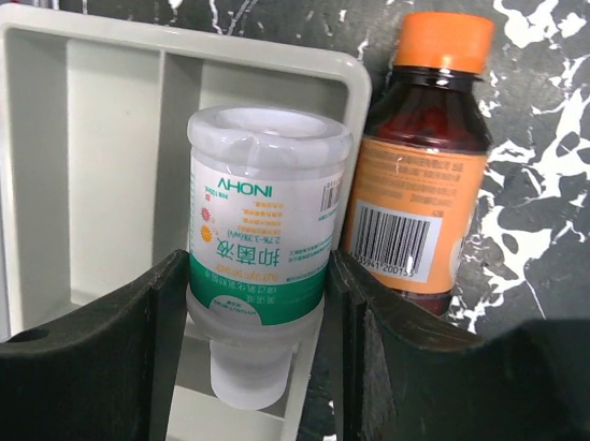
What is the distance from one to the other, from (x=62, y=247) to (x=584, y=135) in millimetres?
234

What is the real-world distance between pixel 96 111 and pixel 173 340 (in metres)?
0.119

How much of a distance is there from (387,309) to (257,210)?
0.129 ft

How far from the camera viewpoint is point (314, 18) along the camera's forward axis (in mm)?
161

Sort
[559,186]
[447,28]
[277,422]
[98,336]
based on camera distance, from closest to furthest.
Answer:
[98,336] → [447,28] → [559,186] → [277,422]

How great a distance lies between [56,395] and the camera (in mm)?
60

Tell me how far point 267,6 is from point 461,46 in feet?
0.256

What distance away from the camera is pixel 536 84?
0.503 feet

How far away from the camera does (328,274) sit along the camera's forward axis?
139mm

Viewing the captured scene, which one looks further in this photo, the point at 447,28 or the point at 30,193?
the point at 30,193

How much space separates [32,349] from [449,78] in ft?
0.412

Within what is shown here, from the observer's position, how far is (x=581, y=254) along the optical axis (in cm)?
16.9

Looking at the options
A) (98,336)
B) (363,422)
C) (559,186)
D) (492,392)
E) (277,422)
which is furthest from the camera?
(277,422)

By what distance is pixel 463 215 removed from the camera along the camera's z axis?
0.136 metres

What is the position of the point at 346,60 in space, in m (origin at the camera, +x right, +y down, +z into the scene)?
(0.016, -0.050, 0.131)

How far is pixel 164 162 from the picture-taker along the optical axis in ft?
0.549

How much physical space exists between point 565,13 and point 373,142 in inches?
3.23

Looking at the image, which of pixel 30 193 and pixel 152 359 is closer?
pixel 152 359

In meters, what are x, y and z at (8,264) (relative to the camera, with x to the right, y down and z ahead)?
(-0.129, 0.020, 0.185)

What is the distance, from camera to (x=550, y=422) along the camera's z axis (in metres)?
0.038

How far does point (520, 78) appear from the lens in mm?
154

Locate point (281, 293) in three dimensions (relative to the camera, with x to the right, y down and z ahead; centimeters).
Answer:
(-0.4, 2.1, 12.0)

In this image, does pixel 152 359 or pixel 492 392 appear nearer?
pixel 492 392
